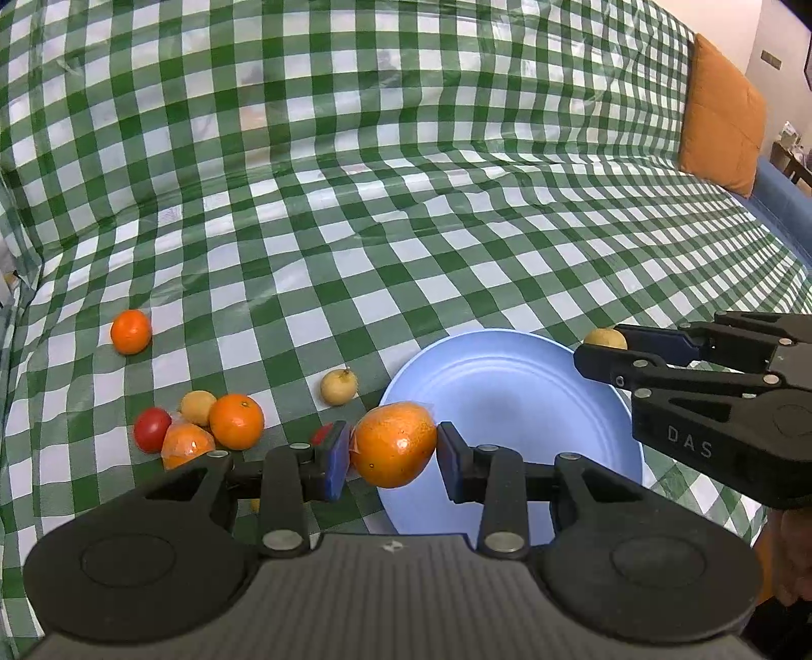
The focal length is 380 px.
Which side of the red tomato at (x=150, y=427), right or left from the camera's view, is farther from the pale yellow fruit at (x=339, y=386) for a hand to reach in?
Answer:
Left.
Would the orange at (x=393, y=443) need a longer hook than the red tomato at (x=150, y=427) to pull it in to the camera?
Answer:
No.
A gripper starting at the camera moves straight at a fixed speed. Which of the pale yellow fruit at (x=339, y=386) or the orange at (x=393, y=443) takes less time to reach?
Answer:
The orange.
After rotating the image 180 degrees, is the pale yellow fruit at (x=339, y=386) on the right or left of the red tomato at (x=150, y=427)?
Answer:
Left.
